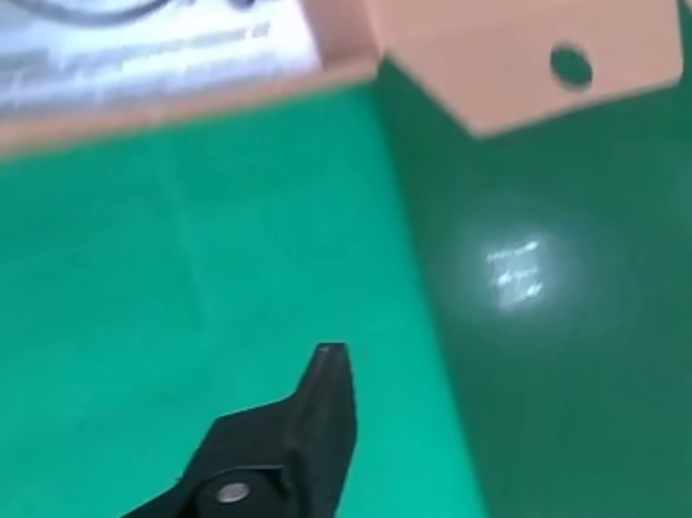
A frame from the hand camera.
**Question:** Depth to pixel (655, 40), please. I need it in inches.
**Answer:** Pixel (655, 40) sits about 18.2 inches away.

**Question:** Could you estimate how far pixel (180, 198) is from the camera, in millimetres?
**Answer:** Approximately 353 millimetres.

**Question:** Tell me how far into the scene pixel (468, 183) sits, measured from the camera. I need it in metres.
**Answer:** Depth: 0.413 metres.

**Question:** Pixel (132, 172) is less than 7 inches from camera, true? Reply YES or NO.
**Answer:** NO

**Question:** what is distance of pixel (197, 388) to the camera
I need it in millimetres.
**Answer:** It's 352 millimetres away.

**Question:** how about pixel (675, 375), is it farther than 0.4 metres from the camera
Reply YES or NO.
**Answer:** YES

